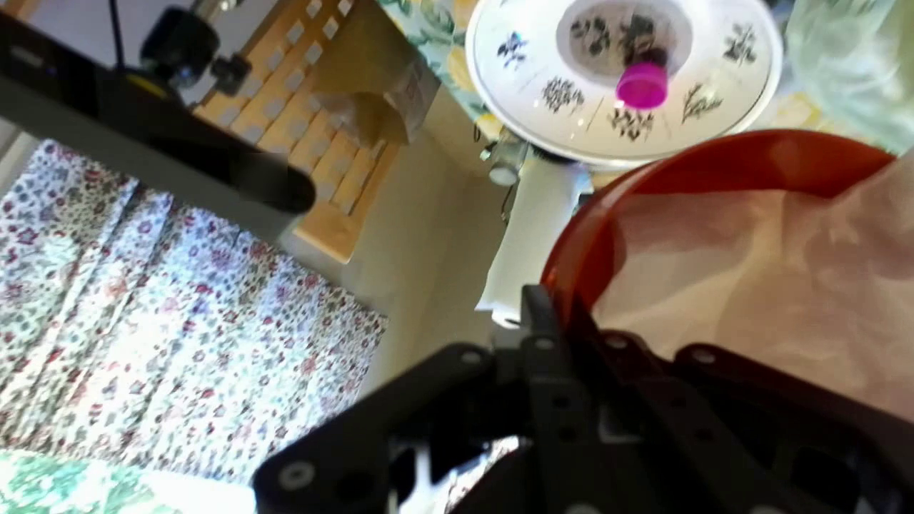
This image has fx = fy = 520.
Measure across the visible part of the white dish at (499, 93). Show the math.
Actual size ≈ 33.8 cm
Opposite edges: (474, 84), (777, 84)
Size in pixels = 777 - 474 = 303 px
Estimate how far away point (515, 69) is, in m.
0.670
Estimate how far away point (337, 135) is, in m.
1.110
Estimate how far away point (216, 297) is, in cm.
161.0
